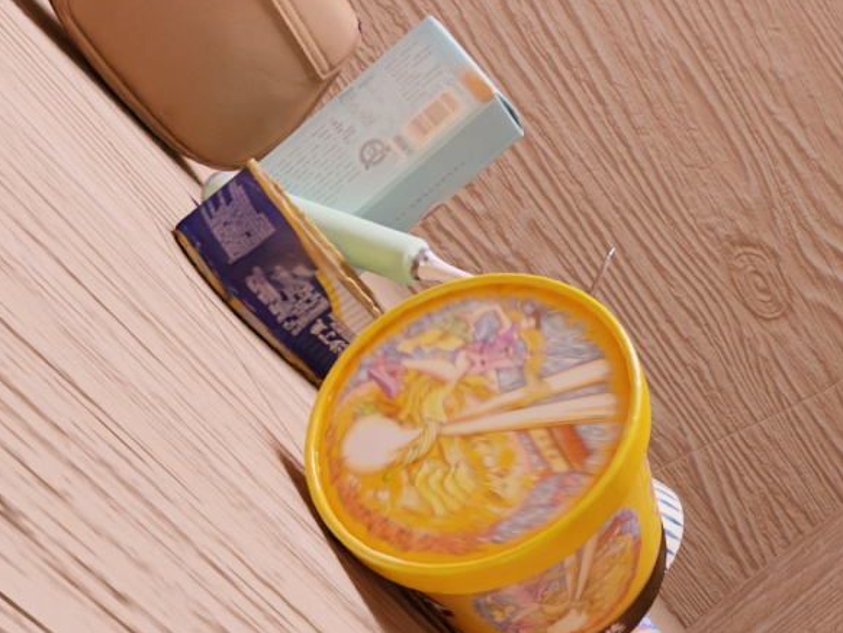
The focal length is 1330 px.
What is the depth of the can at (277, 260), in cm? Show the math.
Opposite edges: (207, 198), (345, 349)
Real span across the line of sight: about 10.0 cm
Apparent span = sqrt((345 - 207)^2 + (349 - 198)^2) = 205 px
Depth = focal length * real span / apparent span = 1330 * 10.0 / 205 = 64.9 cm
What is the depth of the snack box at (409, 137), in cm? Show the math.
Opposite edges: (291, 197), (462, 47)
Real span across the line of sight: about 13.2 cm
Apparent span = sqrt((462 - 291)^2 + (197 - 47)^2) = 227 px
Depth = focal length * real span / apparent span = 1330 * 13.2 / 227 = 77.3 cm
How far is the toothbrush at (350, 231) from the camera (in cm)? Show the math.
Opposite edges: (203, 187), (467, 278)
Real span across the line of sight: about 14.8 cm
Apparent span = sqrt((467 - 203)^2 + (278 - 187)^2) = 279 px
Depth = focal length * real span / apparent span = 1330 * 14.8 / 279 = 70.6 cm
